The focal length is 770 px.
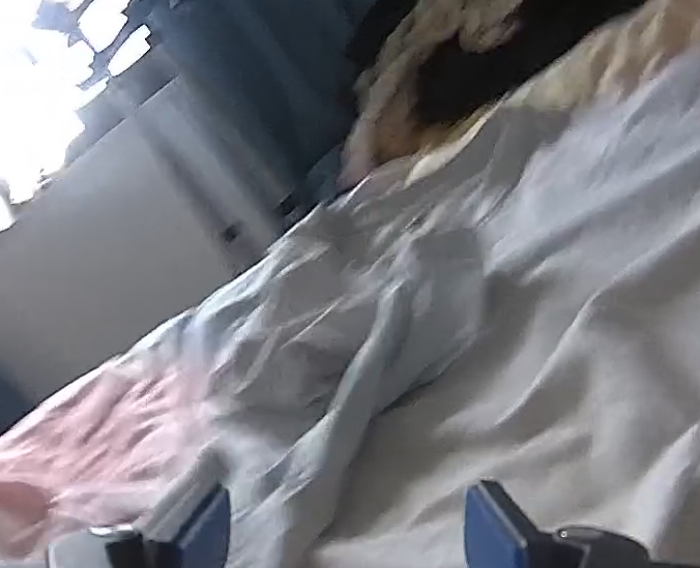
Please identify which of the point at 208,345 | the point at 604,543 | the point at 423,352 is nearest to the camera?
the point at 604,543

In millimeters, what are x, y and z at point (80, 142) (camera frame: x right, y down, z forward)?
(-661, -353, 1801)

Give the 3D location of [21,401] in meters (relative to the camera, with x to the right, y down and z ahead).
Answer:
(-0.922, 0.325, 2.014)

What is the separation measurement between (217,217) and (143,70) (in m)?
0.333

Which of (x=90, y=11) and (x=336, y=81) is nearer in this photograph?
(x=90, y=11)

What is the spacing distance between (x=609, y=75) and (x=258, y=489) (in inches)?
15.94

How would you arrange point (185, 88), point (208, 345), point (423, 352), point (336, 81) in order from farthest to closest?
point (336, 81) > point (185, 88) > point (208, 345) > point (423, 352)

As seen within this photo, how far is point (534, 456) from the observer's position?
0.867 ft

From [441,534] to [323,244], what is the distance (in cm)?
33.5

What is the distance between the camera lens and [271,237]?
1.577 m

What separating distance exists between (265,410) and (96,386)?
28.7 cm

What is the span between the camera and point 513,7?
3.845 ft

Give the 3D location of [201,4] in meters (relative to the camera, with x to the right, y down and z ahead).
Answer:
(-0.311, -0.591, 1.538)

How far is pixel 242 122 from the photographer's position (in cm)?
157.8

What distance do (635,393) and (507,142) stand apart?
304 millimetres

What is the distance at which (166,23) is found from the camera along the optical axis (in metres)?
1.368

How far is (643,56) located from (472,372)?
0.326 meters

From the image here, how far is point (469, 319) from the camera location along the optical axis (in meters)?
0.384

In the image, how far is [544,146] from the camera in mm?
503

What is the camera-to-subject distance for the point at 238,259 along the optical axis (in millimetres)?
1544

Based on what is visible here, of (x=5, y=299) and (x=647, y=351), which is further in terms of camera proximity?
(x=5, y=299)

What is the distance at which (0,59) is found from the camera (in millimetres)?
1793

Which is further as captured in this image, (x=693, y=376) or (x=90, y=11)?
(x=90, y=11)
